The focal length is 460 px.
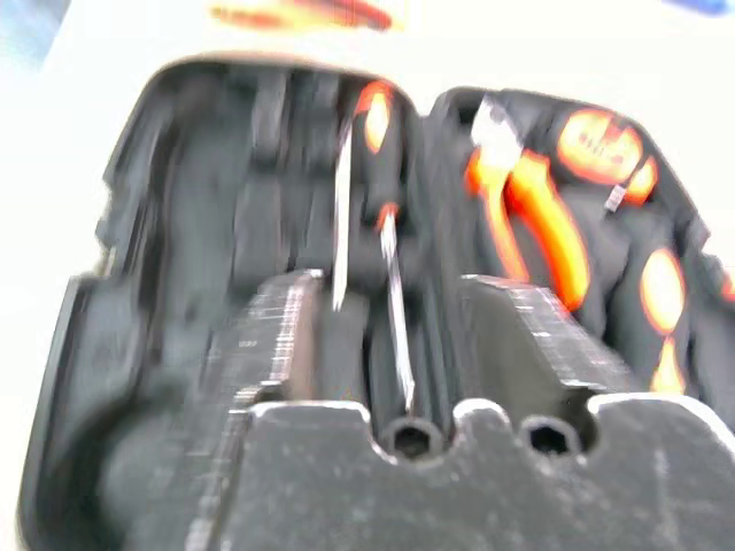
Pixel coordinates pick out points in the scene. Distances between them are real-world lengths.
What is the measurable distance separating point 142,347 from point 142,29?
0.219 meters

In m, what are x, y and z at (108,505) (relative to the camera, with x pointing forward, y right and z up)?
(0.132, -0.076, -0.069)

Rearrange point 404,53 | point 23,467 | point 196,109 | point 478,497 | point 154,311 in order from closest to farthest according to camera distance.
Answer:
1. point 478,497
2. point 23,467
3. point 154,311
4. point 196,109
5. point 404,53

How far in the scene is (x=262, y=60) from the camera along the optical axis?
0.791ft

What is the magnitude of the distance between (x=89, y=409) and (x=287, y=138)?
0.490 ft

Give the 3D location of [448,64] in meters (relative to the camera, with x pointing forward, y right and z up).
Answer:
(0.310, 0.057, 0.142)

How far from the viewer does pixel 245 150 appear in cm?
22.6

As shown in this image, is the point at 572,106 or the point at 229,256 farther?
the point at 572,106

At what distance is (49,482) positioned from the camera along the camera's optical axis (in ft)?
0.416

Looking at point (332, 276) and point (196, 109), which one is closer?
point (332, 276)

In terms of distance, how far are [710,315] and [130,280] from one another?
241mm

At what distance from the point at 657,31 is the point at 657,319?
1.103 ft

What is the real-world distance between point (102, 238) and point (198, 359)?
0.192 ft

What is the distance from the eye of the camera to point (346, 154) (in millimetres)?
224

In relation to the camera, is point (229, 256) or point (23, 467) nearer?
point (23, 467)

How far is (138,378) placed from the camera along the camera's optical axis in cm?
15.0

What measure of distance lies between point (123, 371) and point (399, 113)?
0.586 feet

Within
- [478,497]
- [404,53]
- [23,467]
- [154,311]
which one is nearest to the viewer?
[478,497]

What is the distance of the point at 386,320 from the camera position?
7.18 inches

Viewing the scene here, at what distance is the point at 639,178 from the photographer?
0.783 ft

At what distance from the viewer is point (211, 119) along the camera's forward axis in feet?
0.765

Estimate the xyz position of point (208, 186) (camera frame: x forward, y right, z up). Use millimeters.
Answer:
(211, -73, 40)

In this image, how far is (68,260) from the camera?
7.39 inches
